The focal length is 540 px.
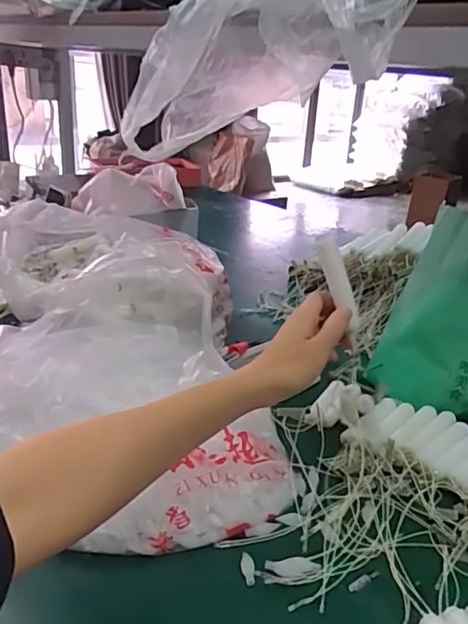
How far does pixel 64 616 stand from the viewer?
389mm

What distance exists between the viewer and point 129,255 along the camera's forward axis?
540 mm

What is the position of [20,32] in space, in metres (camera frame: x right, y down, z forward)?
(-0.414, -0.543, 1.097)

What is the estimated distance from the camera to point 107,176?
1.044 metres

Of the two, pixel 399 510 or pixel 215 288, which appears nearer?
pixel 399 510

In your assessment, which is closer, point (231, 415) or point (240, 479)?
point (231, 415)

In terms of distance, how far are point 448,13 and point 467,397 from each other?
388 mm

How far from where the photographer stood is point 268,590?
410mm

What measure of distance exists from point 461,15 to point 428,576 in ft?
1.443

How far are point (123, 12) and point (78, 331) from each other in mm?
496

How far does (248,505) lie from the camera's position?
0.475 m

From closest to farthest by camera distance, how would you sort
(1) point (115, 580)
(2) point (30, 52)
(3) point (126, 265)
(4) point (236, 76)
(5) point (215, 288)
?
(1) point (115, 580) < (3) point (126, 265) < (4) point (236, 76) < (5) point (215, 288) < (2) point (30, 52)

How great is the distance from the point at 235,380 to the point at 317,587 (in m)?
0.174

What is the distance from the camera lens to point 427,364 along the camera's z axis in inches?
24.09

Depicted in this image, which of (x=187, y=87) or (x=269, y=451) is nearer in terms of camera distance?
(x=269, y=451)

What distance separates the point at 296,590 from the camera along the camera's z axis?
0.410 m

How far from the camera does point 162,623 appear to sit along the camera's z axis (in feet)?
1.270

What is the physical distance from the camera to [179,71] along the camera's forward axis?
61.0 cm

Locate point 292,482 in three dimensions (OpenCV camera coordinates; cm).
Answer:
(5.6, 16.3, 50.7)

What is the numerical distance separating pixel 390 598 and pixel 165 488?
201 mm

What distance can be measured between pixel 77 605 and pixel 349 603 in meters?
0.205

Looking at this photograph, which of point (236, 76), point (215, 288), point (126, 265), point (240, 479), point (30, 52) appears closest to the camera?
point (240, 479)

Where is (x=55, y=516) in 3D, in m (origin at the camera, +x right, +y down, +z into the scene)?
(-0.106, 0.123, 0.325)
